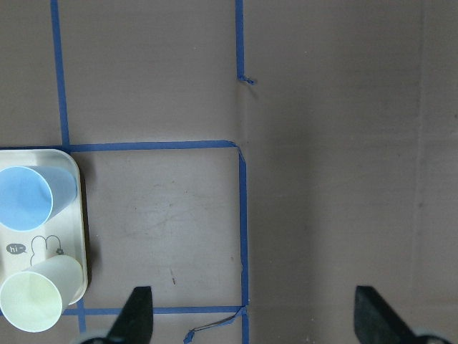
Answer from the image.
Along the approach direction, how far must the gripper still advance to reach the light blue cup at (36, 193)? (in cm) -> Approximately 29.2 centimeters
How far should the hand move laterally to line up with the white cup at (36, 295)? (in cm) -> 28.1 centimeters to the left
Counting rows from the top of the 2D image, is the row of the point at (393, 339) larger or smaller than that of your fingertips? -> Larger
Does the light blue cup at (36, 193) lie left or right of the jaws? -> Left
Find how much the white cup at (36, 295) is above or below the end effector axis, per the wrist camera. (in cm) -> 14.2 centimeters down
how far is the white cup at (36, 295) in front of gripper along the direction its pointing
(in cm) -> Approximately 27.5 centimeters
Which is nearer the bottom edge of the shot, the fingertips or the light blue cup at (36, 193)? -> The fingertips
